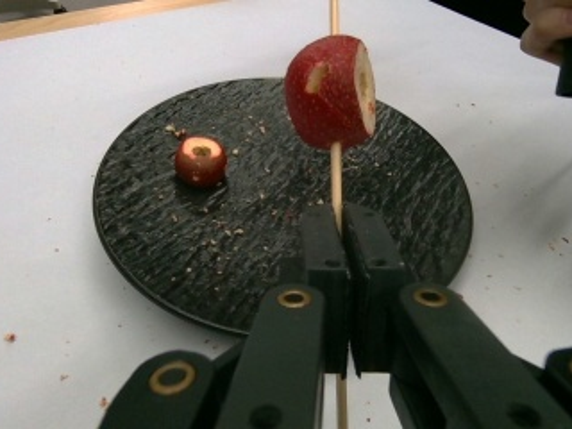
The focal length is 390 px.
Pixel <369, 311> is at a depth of 0.07 m.
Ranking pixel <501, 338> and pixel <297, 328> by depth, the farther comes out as pixel <501, 338>.
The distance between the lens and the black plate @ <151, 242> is 0.19 m.
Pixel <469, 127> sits 0.31 m from the camera.
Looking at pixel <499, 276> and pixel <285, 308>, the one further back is pixel <499, 276>.
